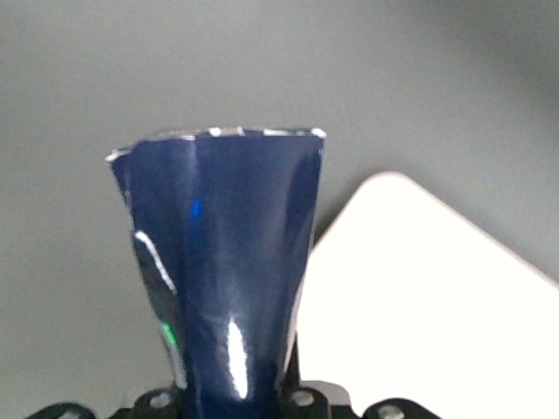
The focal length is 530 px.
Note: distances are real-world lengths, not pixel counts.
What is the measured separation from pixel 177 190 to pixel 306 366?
408mm

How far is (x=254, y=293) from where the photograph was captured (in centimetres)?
10.8

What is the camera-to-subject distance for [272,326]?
111mm

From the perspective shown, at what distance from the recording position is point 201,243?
0.344 ft

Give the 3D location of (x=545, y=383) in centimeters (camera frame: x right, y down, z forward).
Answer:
(24.2, 15.8, 49.1)

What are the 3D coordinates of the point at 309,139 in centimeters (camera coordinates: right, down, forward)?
(0.7, -1.5, 11.5)

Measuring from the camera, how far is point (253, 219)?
10.7 centimetres

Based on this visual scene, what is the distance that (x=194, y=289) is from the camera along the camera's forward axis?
0.347 ft

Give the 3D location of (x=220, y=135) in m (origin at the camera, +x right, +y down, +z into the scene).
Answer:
(-0.012, -0.015, 0.104)

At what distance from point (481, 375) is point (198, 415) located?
0.445m

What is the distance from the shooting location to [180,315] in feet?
0.354

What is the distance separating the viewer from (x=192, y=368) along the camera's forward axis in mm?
108

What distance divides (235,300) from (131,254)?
0.355m

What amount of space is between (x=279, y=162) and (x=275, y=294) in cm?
2.7

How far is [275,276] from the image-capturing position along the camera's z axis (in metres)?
0.111

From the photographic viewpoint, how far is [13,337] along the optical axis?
473 mm
